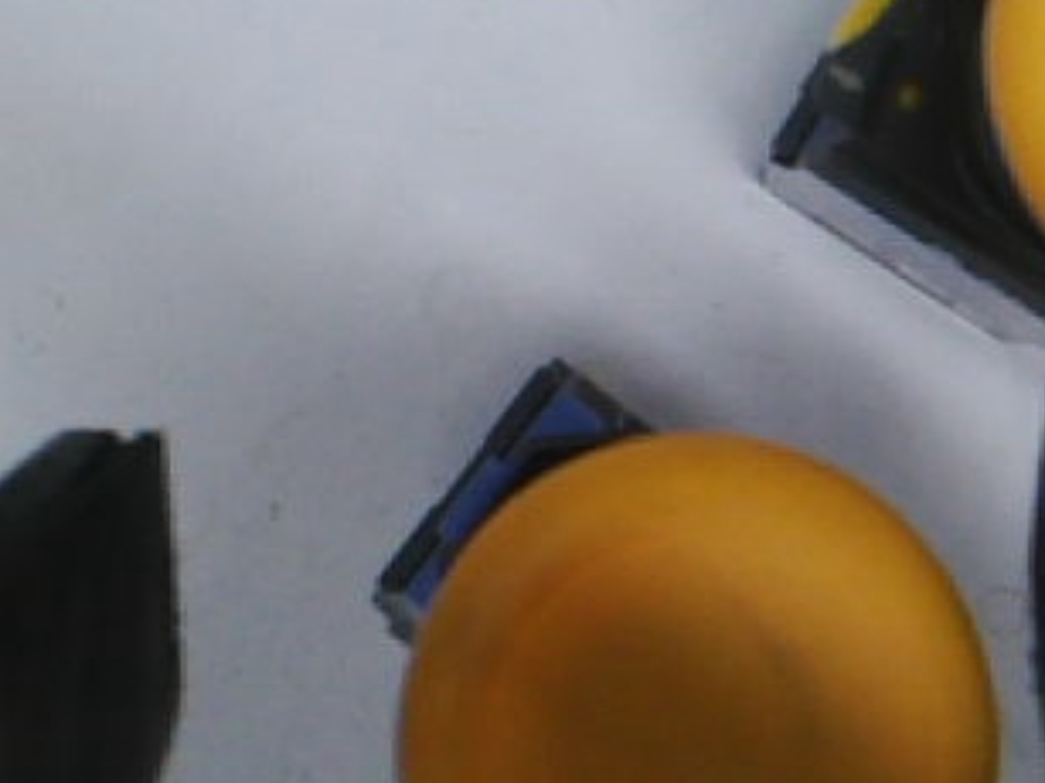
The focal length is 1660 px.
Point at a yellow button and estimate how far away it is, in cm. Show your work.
Location: (699, 737)
Edges: (399, 735), (999, 735)
Apparent span = 999 - 399 = 600 px
Physical span ≈ 3.9 cm
Distance from the camera = focal length × physical span / apparent span = 1660 × 3.9 / 600 = 10.8 cm
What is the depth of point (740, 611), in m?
0.107
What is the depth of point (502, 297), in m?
0.183
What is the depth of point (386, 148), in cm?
18.4
